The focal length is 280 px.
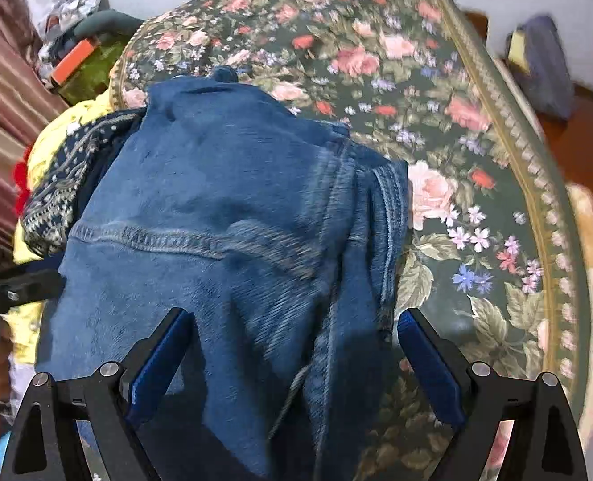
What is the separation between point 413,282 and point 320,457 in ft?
0.368

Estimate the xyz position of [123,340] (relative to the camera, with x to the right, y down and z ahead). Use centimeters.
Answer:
(-8.5, 5.0, 11.0)

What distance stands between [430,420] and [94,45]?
1788 millimetres

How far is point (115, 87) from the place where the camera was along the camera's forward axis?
1.320ft

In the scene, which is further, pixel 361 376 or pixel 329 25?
pixel 329 25

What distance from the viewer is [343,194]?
0.119 meters

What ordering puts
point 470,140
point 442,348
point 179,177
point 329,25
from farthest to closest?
point 329,25 > point 470,140 > point 179,177 > point 442,348

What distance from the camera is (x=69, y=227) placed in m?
0.221

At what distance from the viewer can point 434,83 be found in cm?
25.7

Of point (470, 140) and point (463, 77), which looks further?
point (463, 77)

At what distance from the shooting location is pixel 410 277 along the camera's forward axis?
15.8cm

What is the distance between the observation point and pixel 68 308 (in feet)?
0.399

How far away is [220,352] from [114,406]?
0.169ft

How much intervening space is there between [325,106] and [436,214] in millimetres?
152

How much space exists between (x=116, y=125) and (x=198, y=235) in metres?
0.309

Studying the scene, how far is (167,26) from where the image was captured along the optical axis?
1.326ft

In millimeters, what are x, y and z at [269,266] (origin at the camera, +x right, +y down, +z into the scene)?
(-10, 10, 106)

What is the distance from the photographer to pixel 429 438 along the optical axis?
11.1 centimetres

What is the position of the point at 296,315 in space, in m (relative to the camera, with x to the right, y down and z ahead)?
(0.000, 0.029, 0.103)

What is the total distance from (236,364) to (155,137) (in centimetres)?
17.5

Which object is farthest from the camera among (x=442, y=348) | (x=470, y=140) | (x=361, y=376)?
(x=470, y=140)

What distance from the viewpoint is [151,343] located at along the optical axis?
80 millimetres
